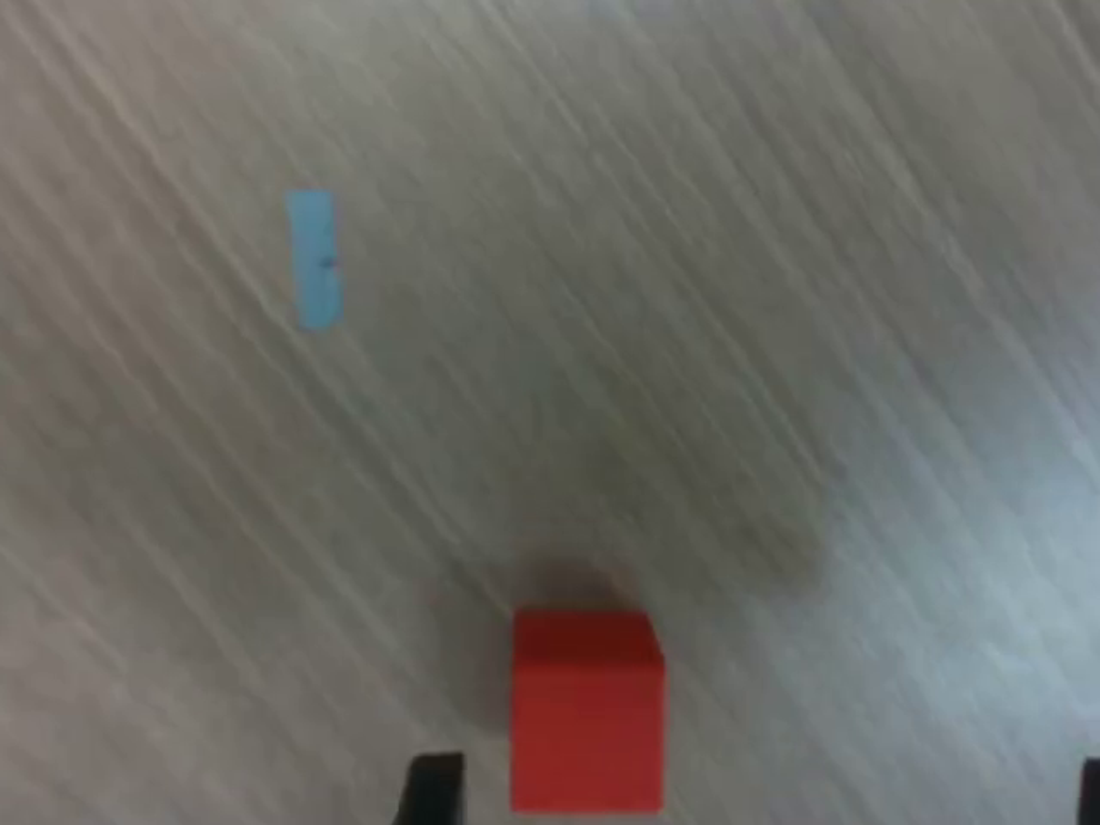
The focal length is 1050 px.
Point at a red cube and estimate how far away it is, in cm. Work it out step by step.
Pixel: (586, 666)
Endpoints: (513, 710), (664, 713)
Span in pixels = sqrt((664 - 513)^2 + (713 - 710)^2) = 151 px
Real span: about 2.4 cm
Depth = focal length * real span / span in pixels = 1050 * 2.4 / 151 = 16.7 cm
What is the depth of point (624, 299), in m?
0.187
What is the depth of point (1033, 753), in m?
0.203
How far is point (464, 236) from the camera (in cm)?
18.4
